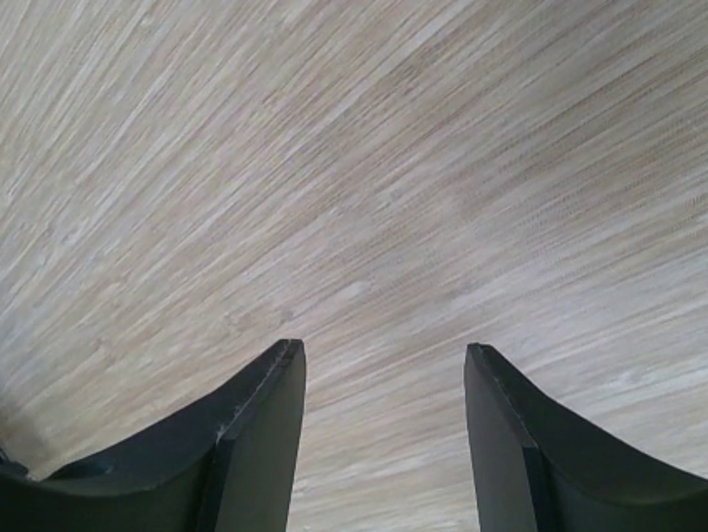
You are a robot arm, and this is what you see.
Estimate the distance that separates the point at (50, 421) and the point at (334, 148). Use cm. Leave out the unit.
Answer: 31.9
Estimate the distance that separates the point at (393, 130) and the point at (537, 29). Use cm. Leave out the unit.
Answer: 5.6
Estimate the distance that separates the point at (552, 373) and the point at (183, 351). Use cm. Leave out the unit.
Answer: 18.6
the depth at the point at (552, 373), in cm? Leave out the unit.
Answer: 21.5
